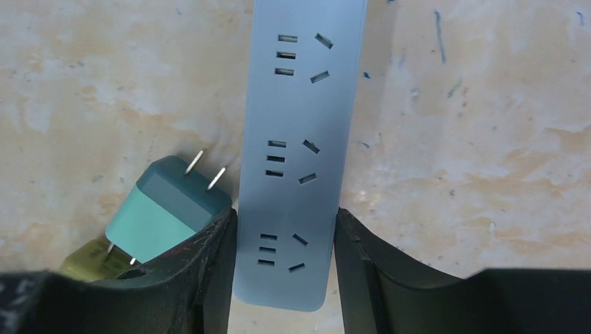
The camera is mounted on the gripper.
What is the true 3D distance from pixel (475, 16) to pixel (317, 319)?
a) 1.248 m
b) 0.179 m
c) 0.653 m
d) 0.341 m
b) 0.179 m

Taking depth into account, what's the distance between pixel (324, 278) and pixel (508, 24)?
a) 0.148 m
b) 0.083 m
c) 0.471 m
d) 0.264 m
a) 0.148 m

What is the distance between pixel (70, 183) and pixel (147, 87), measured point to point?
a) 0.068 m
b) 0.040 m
a) 0.068 m

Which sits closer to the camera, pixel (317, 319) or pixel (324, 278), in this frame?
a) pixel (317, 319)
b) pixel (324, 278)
b) pixel (324, 278)

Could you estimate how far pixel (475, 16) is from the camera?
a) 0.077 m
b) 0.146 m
b) 0.146 m

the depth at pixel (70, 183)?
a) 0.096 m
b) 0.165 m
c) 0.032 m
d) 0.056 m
b) 0.165 m

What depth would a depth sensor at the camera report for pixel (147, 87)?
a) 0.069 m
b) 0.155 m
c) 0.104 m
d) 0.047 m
b) 0.155 m

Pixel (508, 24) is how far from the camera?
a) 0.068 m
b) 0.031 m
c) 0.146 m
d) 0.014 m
c) 0.146 m

